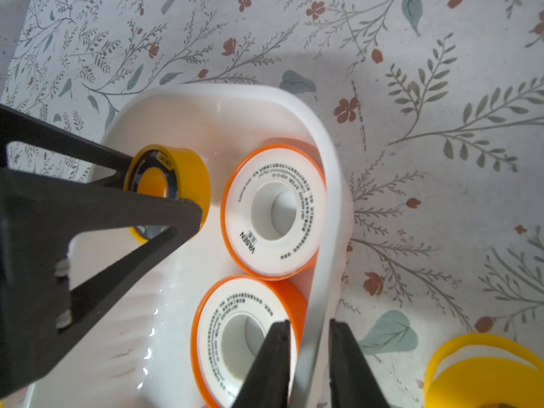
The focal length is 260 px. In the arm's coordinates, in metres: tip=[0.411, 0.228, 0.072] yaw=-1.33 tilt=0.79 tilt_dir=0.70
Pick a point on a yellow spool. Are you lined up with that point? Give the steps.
Yellow spool: at (167, 171)
Where the gripper would land if it went straight down: (310, 338)
Error right in the picture: about -0.079 m
Error up in the picture: about 0.067 m
Picture right, in the arm's axes = (cos(yaw), sin(yaw)) = (cos(-1.33), sin(-1.33)) = (0.238, -0.971)
Picture up, in the arm's axes = (-sin(yaw), cos(yaw)) = (0.971, 0.238)
Move = error right * picture right + error up * picture up = -0.079 * (0.238, -0.971) + 0.067 * (0.971, 0.238) = (0.046, 0.093) m
Goal = tip + move = (0.411, 0.228) + (0.046, 0.093) = (0.457, 0.321) m
Length of the move = sqrt(0.046^2 + 0.093^2) = 0.104 m
Lined up (within 0.02 m)? 0.104 >= 0.02, so no
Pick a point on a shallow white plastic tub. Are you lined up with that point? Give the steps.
Shallow white plastic tub: at (121, 381)
Where the gripper would land if it went straight down: (310, 338)
Error right in the picture: about -0.173 m
Error up in the picture: about -0.058 m
Picture right, in the arm's axes = (cos(yaw), sin(yaw)) = (cos(-1.33), sin(-1.33)) = (0.238, -0.971)
Picture up, in the arm's axes = (-sin(yaw), cos(yaw)) = (0.971, 0.238)
Move = error right * picture right + error up * picture up = -0.173 * (0.238, -0.971) + (-0.058) * (0.971, 0.238) = (-0.097, 0.154) m
Goal = tip + move = (0.411, 0.228) + (-0.097, 0.154) = (0.314, 0.382) m
Length of the move = sqrt((-0.097)^2 + 0.154^2) = 0.182 m
Lined up (within 0.02 m)? 0.182 >= 0.02, so no
